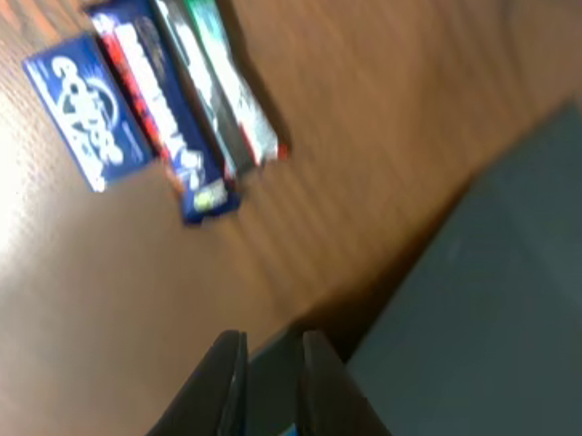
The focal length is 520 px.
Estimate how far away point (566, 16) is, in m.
0.335
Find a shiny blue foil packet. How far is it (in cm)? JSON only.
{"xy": [121, 15], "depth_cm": 27.5}
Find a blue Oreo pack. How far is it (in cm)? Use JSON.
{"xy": [66, 69], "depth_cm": 27.3}
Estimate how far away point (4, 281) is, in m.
0.311
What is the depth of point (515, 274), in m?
0.346
